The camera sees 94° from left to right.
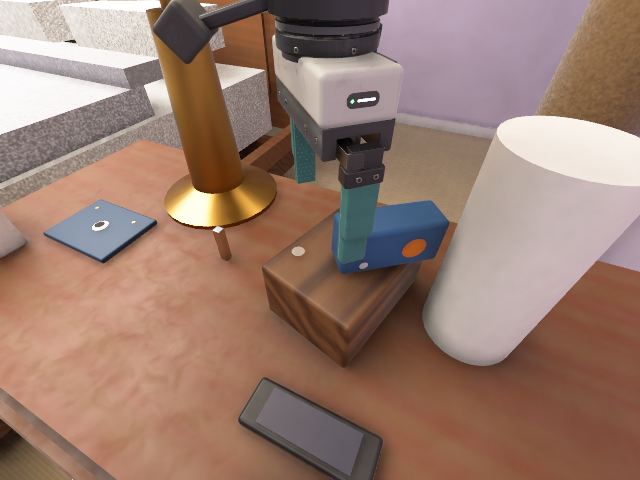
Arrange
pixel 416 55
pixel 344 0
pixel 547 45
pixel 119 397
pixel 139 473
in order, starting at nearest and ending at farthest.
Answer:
pixel 344 0, pixel 139 473, pixel 119 397, pixel 547 45, pixel 416 55

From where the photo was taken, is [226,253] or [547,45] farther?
[547,45]

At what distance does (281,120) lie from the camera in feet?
5.97

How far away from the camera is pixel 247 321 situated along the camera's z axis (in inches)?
15.64

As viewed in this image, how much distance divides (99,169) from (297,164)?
618 mm

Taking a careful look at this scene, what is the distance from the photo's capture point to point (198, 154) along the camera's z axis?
50.2 centimetres

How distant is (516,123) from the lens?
251 mm

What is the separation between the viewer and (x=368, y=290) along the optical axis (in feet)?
1.06

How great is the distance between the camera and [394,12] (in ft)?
7.24

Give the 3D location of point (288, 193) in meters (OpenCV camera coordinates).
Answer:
(-0.064, -0.095, 0.612)

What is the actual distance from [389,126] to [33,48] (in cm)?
161.3

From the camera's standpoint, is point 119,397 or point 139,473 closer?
point 139,473

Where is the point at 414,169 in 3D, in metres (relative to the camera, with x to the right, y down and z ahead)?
(0.656, -0.489, 2.078)

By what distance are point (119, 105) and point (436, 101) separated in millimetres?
2300

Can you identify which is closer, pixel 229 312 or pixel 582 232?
pixel 582 232

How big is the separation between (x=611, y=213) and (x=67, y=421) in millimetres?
512

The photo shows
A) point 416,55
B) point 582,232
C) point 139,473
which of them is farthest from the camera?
point 416,55

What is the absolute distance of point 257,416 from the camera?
0.30m

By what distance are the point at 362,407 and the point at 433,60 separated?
8.645 feet

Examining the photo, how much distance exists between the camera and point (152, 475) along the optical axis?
279 mm

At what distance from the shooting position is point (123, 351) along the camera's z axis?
1.204ft

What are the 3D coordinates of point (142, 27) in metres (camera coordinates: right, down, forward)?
(-0.701, -0.839, 1.182)

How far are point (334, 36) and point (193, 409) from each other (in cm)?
36.1
